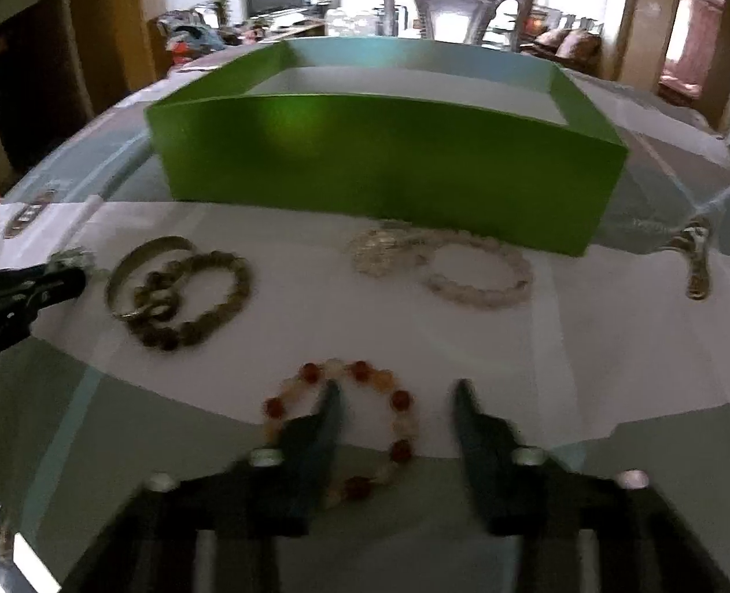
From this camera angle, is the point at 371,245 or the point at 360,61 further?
the point at 360,61

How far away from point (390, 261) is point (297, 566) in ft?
0.459

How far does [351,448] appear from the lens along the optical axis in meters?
0.117

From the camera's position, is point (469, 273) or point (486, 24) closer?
point (469, 273)

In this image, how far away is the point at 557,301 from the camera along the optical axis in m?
0.155

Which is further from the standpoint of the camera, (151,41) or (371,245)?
(151,41)

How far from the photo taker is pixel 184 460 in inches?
4.44

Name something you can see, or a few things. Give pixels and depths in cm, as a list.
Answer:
- wooden chair (455, 0): 73.1 cm
- small metal ornament (695, 260): 14.5 cm
- open green box (391, 168): 16.6 cm

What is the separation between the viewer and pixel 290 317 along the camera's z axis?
156mm

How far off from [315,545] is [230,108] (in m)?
0.198

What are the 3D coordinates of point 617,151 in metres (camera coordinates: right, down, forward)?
(0.112, -0.067, 0.121)

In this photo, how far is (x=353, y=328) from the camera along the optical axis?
0.151m

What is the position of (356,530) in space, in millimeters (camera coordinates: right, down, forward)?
(-5, 76, 98)

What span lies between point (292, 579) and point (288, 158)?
0.616 feet

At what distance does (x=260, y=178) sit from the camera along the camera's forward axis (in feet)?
0.631

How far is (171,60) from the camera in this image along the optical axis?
90.43 inches

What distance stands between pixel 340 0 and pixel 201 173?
596.7cm

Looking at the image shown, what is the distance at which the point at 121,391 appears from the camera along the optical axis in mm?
131
